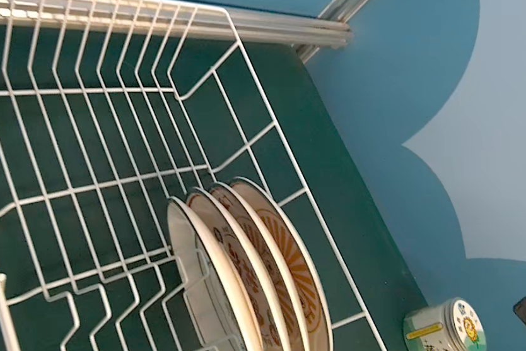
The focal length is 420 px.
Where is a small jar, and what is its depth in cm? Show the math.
Position in the image: (442, 329)
Endpoints: (407, 348), (481, 324)
Size in pixels = sqrt((481 - 407)^2 + (348 - 324)^2) = 78 px
Actual size: about 11.2 cm
Depth = focal length * actual size / size in pixels = 420 * 11.2 / 78 = 60.3 cm
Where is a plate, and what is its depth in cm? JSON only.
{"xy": [274, 219], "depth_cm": 35.4}
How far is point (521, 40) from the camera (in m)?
0.629
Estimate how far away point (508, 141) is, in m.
0.662
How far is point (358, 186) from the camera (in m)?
0.765
